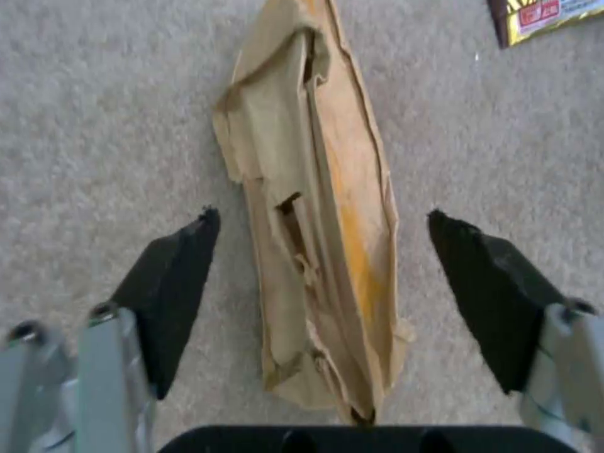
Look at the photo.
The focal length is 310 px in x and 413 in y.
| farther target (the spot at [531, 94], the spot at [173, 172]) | the spot at [531, 94] |
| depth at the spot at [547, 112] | 0.24 m |
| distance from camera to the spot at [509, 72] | 0.24 m |
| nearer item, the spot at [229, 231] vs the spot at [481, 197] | the spot at [229, 231] |
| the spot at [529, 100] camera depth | 0.24 m |
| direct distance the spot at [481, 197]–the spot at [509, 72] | 0.08 m |
